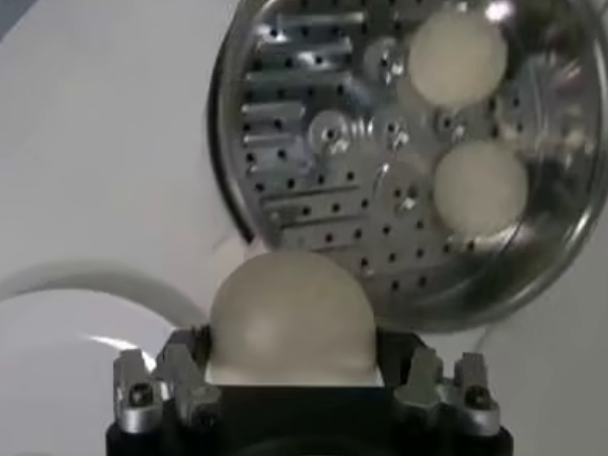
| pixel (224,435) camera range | 0.12 m |
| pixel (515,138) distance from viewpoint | 0.45 m |
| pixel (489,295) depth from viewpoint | 0.38 m |
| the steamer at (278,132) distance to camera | 0.39 m |
